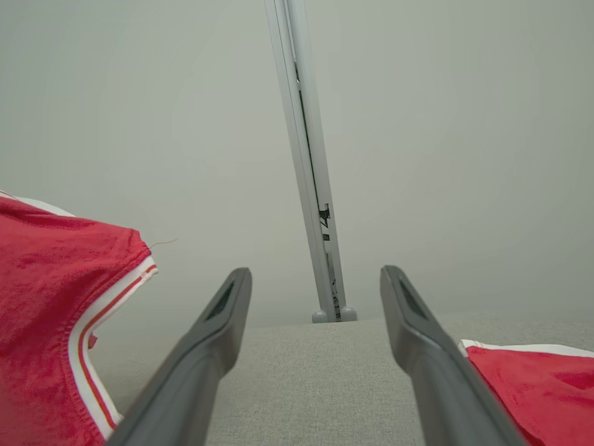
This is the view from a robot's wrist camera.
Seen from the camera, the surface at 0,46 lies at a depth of 73.8cm.
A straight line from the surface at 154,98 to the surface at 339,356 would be 64.6cm long.
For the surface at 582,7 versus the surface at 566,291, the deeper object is the surface at 566,291.
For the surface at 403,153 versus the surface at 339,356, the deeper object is the surface at 403,153.
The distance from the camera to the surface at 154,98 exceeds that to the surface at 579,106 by 14.2cm.
